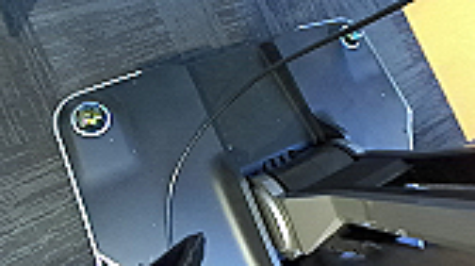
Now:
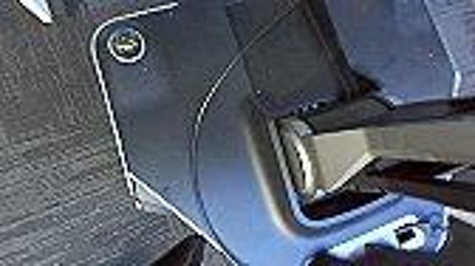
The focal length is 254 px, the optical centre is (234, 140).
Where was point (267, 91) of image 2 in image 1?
[238, 147]
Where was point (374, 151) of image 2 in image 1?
[343, 217]
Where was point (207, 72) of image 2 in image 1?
[177, 135]
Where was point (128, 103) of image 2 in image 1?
[94, 177]
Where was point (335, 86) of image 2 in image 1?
[301, 133]
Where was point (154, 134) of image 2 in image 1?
[125, 207]
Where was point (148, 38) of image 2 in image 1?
[113, 109]
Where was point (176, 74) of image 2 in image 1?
[144, 142]
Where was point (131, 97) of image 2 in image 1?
[98, 171]
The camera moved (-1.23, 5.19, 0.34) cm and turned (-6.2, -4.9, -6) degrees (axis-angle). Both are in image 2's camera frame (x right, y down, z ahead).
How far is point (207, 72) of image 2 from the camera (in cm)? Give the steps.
In image 1: (177, 135)
Lens distortion: small
With the camera's turn undone = (177, 135) rotated by (6.2, 4.9, 6) degrees = (201, 103)
Disparity in y = 103 - 72 = 31 px
Pixels from centre = 103 - 140 = -37 px
Depth = (focal length · move down - pixels from centre · move ahead) / disparity = (254 · 5.19 - (-37) · 0.34) / 31 = (1318.26 - (-12.58)) / 31 = 1330.84 / 31 = 42.9 cm
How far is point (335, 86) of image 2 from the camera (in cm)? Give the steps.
In image 1: (301, 133)
Lens distortion: small
With the camera's turn undone = (301, 133) rotated by (6.2, 4.9, 6) degrees = (327, 113)
Disparity in y = 113 - 86 = 27 px
Pixels from centre = 113 - 140 = -27 px
Depth = (focal length · move down - pixels from centre · move ahead) / disparity = (254 · 5.19 - (-27) · 0.34) / 27 = (1318.26 - (-9.18)) / 27 = 1327.44 / 27 = 49.2 cm
